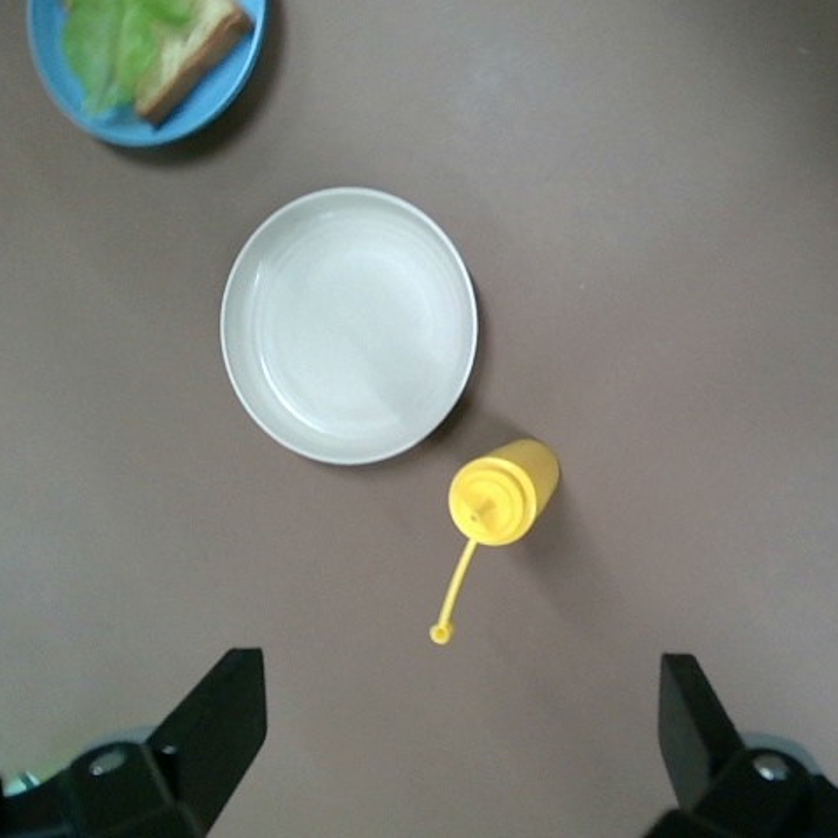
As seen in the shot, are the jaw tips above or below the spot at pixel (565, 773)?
above
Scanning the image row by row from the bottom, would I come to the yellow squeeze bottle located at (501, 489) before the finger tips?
no
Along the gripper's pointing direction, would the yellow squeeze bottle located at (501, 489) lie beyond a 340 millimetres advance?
no
